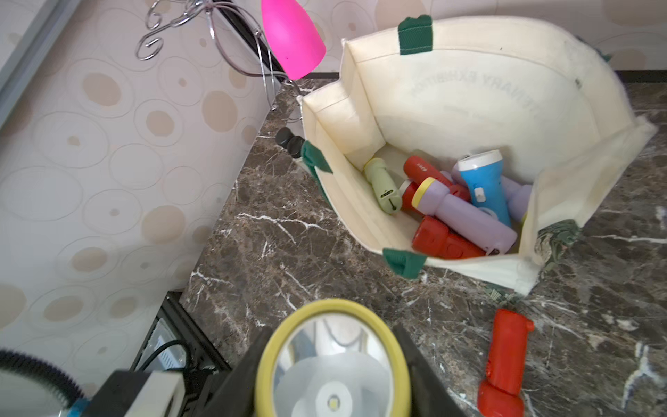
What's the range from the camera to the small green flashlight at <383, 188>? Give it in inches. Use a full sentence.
The small green flashlight at <383, 188> lies at roughly 15.0in from the camera.

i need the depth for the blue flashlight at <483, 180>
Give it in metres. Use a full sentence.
Seen from the camera, the blue flashlight at <483, 180> lies at a depth of 0.289m.

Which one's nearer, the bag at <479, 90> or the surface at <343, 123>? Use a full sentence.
From the camera's viewpoint, the closer of the bag at <479, 90> and the surface at <343, 123> is the bag at <479, 90>.

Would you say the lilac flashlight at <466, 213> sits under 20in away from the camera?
yep

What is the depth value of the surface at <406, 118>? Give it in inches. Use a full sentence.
Along the camera's viewing axis, the surface at <406, 118> is 15.6in out.

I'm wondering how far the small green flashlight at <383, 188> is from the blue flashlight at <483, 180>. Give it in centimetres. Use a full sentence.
From the blue flashlight at <483, 180> to the small green flashlight at <383, 188> it is 13.9cm.

